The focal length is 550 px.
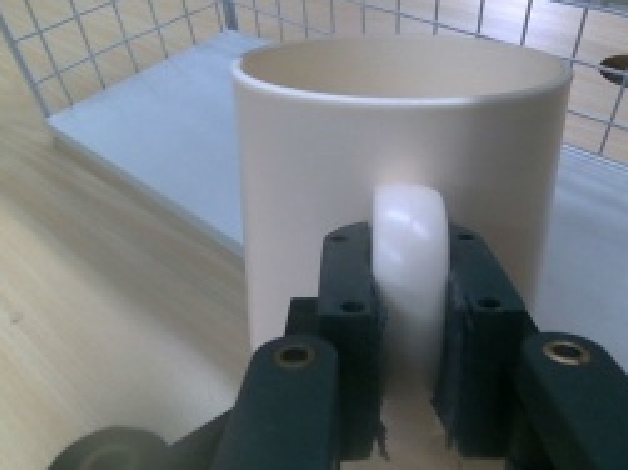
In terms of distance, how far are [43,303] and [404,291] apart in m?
0.22

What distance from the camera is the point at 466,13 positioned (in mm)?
451

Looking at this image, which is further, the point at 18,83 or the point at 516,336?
the point at 18,83

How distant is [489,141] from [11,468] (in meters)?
0.20

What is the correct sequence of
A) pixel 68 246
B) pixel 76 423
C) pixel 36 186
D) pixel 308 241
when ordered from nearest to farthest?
pixel 308 241 → pixel 76 423 → pixel 68 246 → pixel 36 186

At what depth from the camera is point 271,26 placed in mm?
462

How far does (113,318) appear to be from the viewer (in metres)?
0.24

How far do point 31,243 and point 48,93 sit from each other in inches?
6.77

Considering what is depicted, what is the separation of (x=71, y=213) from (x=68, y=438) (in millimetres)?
135

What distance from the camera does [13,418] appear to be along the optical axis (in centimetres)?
21.2

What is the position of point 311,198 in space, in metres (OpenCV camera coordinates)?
(0.000, -0.007, 0.108)

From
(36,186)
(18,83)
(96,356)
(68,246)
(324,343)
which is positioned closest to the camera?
(324,343)

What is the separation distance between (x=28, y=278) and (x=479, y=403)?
24.7 cm

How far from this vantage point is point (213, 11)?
491 millimetres

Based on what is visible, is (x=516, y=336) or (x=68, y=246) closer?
(x=516, y=336)

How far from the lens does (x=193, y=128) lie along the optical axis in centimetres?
31.9

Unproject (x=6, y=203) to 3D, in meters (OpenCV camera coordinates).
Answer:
(-0.170, -0.017, 0.311)

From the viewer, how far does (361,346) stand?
0.242 ft

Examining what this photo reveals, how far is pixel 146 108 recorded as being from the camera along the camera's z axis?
1.125 ft

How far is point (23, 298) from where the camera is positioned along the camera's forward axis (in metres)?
0.26

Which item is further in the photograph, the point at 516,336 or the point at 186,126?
the point at 186,126

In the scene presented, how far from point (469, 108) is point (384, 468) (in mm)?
137

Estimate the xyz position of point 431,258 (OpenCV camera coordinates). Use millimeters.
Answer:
(18, 4, 81)
